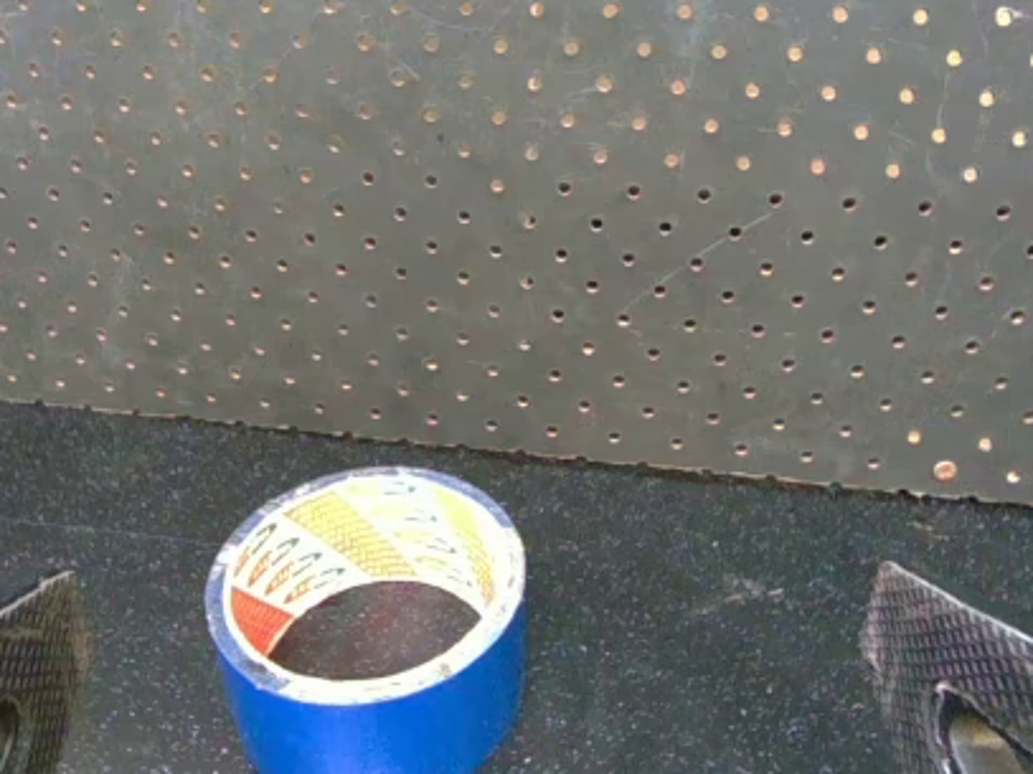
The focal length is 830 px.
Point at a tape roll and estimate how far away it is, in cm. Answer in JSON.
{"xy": [366, 610], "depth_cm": 28.9}
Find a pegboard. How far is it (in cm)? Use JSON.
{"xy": [755, 173], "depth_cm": 29.6}
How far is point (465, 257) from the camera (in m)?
0.329
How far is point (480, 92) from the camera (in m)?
0.305
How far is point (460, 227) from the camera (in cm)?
32.5
